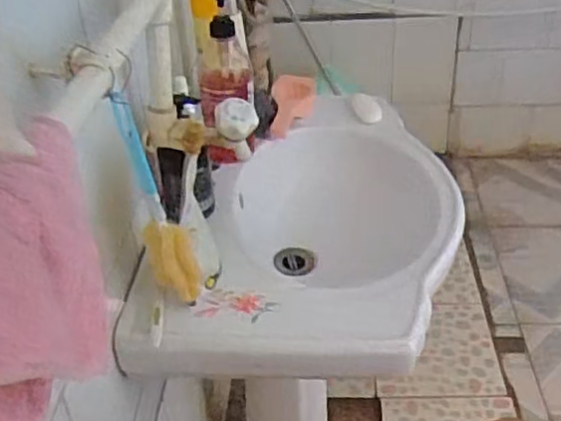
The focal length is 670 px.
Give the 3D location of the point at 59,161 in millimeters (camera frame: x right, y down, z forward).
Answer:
(-139, -31, 421)

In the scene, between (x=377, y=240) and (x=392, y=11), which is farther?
(x=392, y=11)

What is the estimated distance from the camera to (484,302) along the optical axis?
68.18 inches

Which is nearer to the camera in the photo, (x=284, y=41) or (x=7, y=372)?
(x=7, y=372)

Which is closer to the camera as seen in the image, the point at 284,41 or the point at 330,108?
the point at 330,108

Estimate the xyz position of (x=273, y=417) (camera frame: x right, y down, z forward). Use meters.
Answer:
(-0.014, 0.427, 1.377)

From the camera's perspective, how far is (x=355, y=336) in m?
0.713

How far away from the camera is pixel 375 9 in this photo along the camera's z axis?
1994 mm

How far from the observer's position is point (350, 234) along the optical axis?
1028mm

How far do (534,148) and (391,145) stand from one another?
53.12 inches

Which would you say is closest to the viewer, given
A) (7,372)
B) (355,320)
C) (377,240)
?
(7,372)

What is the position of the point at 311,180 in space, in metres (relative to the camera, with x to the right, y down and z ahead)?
(0.049, -0.048, 1.046)

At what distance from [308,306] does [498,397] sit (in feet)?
2.985

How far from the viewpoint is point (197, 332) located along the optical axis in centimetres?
72.9

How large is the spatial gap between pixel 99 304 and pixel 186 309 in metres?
0.280

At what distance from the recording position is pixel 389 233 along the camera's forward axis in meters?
1.021

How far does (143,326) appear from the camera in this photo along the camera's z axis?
0.729 metres

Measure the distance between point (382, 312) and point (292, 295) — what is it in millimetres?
105

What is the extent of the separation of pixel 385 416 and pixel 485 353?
32.0 centimetres

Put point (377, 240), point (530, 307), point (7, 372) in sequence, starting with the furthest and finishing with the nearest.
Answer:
1. point (530, 307)
2. point (377, 240)
3. point (7, 372)

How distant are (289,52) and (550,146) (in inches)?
37.05

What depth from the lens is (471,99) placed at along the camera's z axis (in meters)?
2.187

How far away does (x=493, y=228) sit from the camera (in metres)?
1.946
